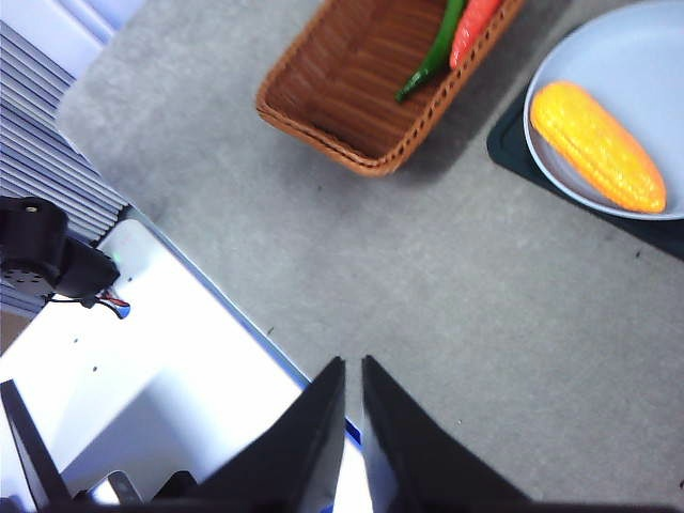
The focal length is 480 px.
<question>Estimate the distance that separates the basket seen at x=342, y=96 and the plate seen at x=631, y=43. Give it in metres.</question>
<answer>0.280</answer>
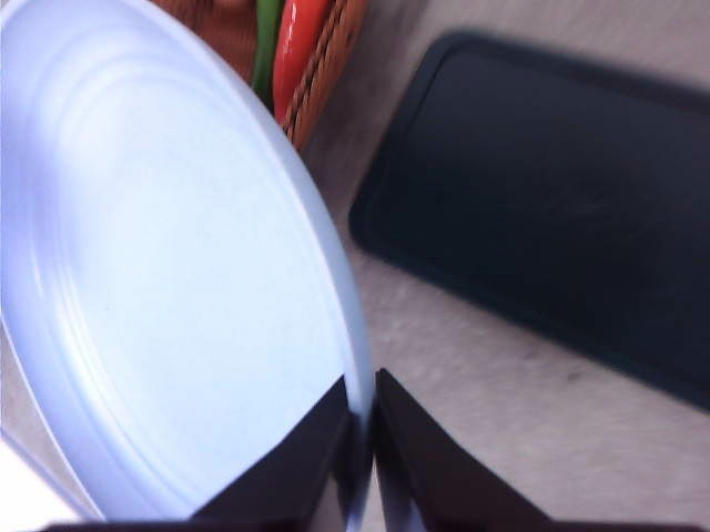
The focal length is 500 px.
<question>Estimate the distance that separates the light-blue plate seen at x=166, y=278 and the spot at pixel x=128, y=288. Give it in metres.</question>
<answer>0.026</answer>
